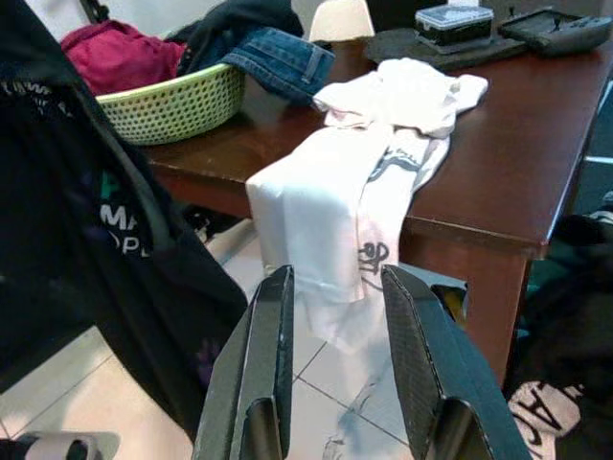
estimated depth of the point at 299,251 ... 38 cm
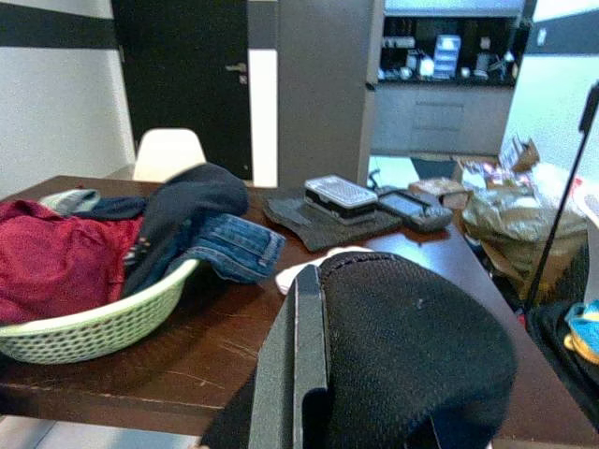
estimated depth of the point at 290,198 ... 88 cm
